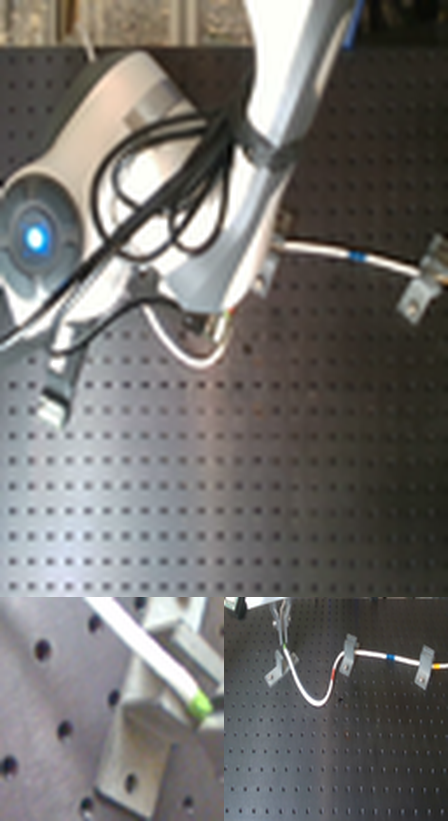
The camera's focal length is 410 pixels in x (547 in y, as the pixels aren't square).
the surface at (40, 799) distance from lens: 15 centimeters
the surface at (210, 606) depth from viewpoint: 21 centimeters
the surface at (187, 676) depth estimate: 15 centimeters
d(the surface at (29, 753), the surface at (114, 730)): 4 centimeters
